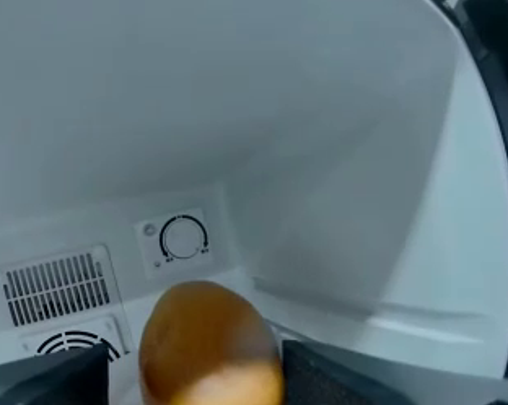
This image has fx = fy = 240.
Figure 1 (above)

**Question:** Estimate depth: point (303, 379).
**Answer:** approximately 7.1 cm

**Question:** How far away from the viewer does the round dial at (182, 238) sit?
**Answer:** approximately 21.7 cm

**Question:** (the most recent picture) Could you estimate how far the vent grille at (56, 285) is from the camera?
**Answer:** approximately 15.2 cm

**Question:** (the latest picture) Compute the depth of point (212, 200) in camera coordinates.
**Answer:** approximately 23.6 cm

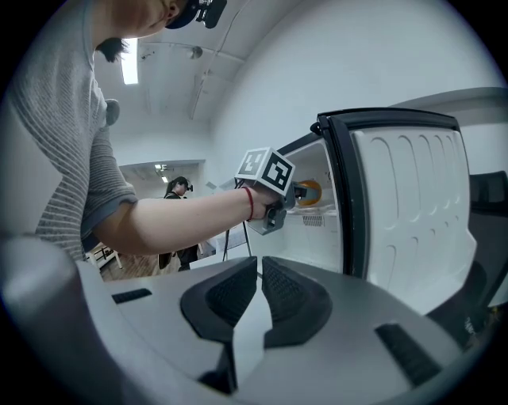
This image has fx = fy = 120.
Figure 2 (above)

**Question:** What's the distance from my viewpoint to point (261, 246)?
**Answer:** approximately 53.5 cm

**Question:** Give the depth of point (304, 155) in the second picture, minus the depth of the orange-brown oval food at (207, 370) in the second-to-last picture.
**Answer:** 19.9 cm

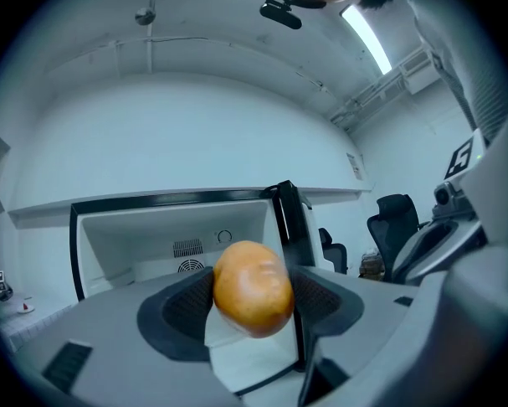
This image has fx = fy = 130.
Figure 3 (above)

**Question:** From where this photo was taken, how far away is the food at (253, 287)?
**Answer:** approximately 6.3 cm

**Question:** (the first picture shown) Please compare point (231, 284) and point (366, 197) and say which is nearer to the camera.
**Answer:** point (366, 197)

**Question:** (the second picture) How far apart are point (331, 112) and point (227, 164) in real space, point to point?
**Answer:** approximately 204.0 cm

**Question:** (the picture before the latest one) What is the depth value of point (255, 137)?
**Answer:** approximately 135.5 cm

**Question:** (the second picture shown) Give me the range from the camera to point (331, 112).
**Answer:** approximately 14.4 cm

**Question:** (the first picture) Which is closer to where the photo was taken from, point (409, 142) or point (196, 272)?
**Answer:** point (409, 142)

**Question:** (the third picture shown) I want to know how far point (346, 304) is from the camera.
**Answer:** approximately 3.7 cm

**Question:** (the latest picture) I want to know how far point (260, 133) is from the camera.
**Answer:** approximately 126.4 cm

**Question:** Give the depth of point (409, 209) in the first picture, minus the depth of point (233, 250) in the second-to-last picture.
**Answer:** -84.3 cm

